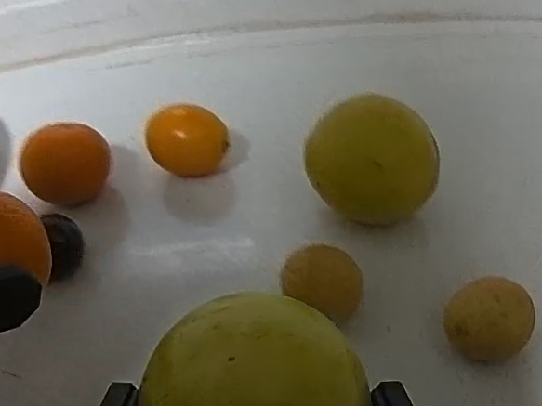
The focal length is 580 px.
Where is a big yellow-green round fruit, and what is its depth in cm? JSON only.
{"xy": [254, 397], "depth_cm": 9.6}
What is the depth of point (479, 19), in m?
0.341
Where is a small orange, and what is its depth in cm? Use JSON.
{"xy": [68, 158], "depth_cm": 22.4}
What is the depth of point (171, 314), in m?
0.193
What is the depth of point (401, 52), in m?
0.317
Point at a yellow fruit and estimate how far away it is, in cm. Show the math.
Pixel: (321, 275)
Opposite edges: (287, 257), (361, 298)
Size in the image = √((361 − 287)² + (298 − 257)²) = 85 px
Physical size ≈ 2.6 cm
Distance = focal length × physical size / size in the image = 580 × 2.6 / 85 = 17.7 cm
